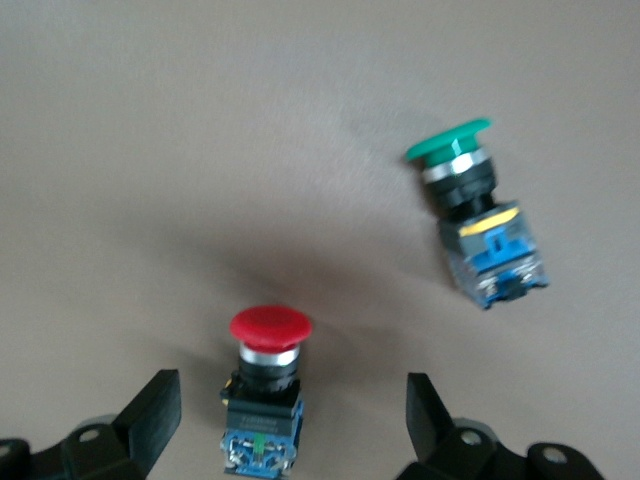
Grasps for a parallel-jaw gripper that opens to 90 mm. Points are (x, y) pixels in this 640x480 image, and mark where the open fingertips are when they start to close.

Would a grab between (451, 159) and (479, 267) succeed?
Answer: No

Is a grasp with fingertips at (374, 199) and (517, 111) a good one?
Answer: Yes

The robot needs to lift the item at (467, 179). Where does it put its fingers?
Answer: [[413, 236], [518, 191]]

